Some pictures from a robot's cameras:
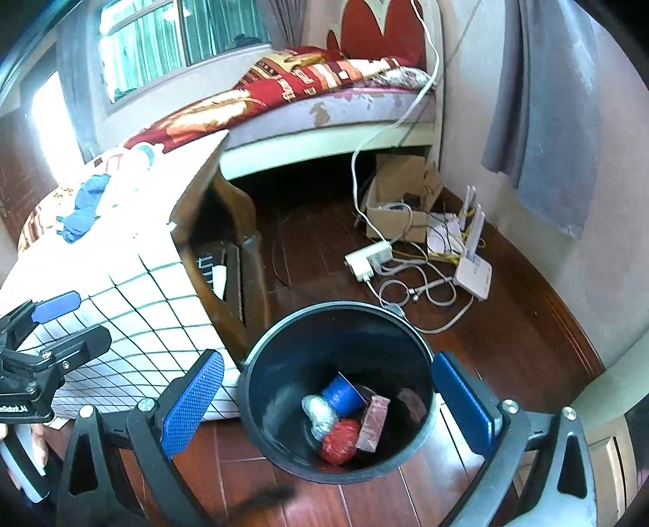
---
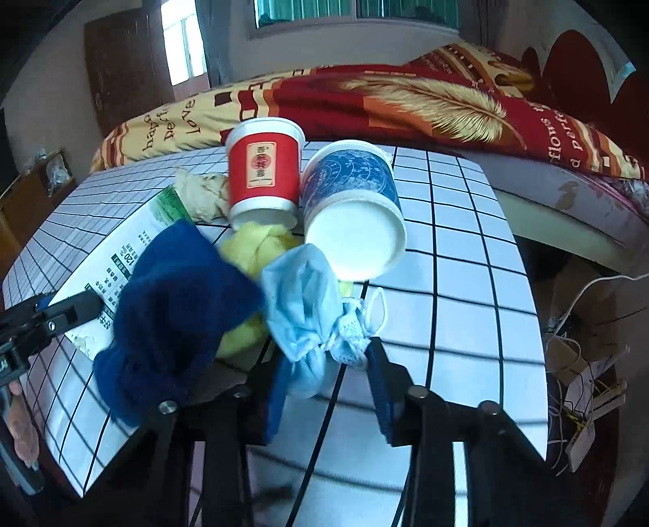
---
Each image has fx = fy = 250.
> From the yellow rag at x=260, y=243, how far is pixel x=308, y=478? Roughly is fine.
I get 0.12 m.
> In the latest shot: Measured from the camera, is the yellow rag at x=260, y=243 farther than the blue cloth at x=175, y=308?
yes
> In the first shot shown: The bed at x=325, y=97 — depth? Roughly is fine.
That's 0.59 m.
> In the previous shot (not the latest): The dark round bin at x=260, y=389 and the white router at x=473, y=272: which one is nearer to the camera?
The dark round bin is closer.
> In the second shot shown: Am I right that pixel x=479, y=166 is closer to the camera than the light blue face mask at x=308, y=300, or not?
no
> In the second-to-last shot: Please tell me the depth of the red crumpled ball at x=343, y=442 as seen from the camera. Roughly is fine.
The depth is 0.36 m.
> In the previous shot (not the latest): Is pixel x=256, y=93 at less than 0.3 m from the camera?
no
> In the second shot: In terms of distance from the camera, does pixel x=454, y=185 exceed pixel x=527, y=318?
yes
